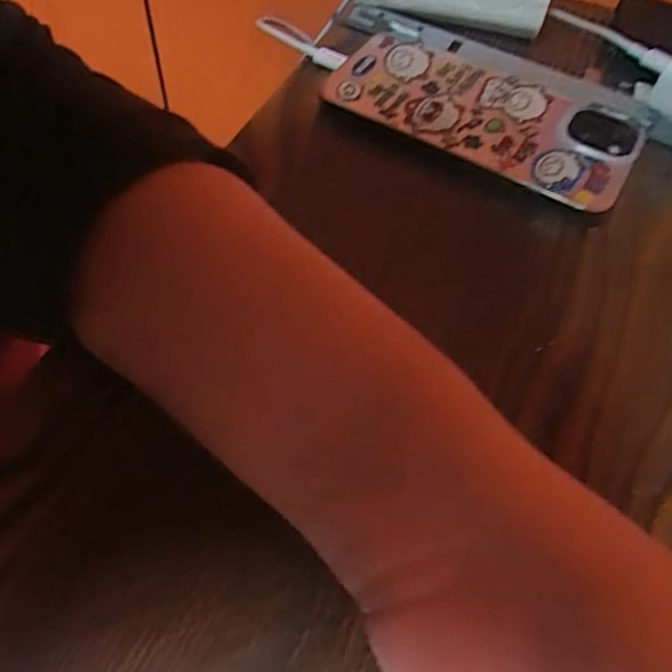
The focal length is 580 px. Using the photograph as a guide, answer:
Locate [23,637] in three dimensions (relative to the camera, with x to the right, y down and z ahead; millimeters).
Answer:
(-85, 82, 159)

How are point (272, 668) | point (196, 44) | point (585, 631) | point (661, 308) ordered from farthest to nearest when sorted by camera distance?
1. point (196, 44)
2. point (661, 308)
3. point (272, 668)
4. point (585, 631)

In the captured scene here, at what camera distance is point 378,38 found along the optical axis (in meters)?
0.287

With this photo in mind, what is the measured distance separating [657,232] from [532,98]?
0.085 m

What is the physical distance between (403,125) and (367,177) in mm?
32

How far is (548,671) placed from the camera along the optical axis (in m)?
0.098

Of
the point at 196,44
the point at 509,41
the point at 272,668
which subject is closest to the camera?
the point at 272,668

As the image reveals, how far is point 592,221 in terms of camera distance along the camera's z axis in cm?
24.4

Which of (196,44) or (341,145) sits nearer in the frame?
(341,145)

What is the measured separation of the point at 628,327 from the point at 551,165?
7.7cm

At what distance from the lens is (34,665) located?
156 millimetres

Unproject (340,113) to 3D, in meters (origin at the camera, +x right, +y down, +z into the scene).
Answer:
(0.002, -0.105, 0.270)

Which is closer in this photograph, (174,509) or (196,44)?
(174,509)

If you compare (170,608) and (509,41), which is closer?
(170,608)

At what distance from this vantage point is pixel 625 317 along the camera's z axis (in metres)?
0.226

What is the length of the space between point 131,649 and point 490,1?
312 mm

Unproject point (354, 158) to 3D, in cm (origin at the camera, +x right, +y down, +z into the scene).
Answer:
(0.9, -8.6, 27.7)

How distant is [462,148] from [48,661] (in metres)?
0.235

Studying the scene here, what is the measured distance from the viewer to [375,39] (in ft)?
0.943

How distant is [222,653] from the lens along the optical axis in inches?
6.28

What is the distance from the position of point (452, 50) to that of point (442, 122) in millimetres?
60

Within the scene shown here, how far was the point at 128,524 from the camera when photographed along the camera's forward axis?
17.2 centimetres

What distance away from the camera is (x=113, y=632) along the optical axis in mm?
161
